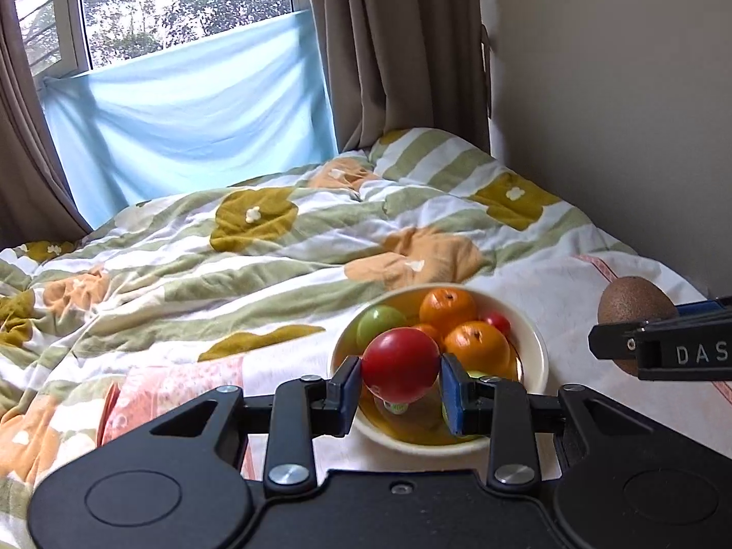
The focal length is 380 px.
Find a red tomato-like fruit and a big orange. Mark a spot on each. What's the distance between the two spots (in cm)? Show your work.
Red tomato-like fruit: at (400, 362), depth ≈ 13.9 cm
Big orange: at (446, 307), depth ≈ 36.7 cm
Offset across the image ≈ 4.3 cm
Depth offset = 36.7 - 13.9 = 22.8 cm
Distance = √(offset across the image² + depth offset²) = √(4.3² + 22.8²) = 23.2 cm
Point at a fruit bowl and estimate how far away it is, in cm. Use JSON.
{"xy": [389, 432], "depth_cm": 30.4}
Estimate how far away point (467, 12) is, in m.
1.168
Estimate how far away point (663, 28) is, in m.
0.598
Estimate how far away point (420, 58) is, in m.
1.178
